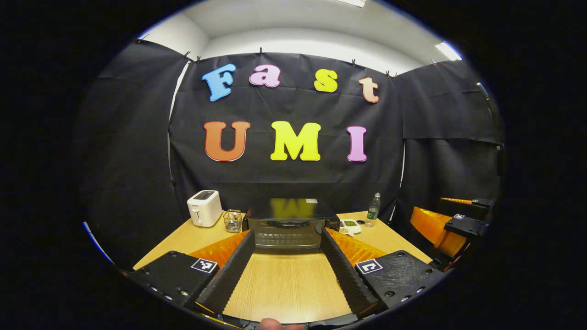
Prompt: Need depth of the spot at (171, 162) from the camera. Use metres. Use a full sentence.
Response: The spot at (171, 162) has a depth from the camera of 0.718 metres.

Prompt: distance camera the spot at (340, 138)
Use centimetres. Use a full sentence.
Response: Along the camera's viewing axis, the spot at (340, 138) is 92.8 centimetres out.

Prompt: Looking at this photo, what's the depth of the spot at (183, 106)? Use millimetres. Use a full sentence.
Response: Seen from the camera, the spot at (183, 106) lies at a depth of 709 millimetres.

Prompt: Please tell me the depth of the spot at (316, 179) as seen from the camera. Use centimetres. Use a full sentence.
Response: In camera coordinates, the spot at (316, 179) has a depth of 94.6 centimetres.

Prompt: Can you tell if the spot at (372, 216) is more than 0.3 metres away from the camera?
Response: Yes.

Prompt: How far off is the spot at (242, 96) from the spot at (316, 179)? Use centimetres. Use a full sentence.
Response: The distance separating the spot at (316, 179) and the spot at (242, 96) is roughly 81.8 centimetres.

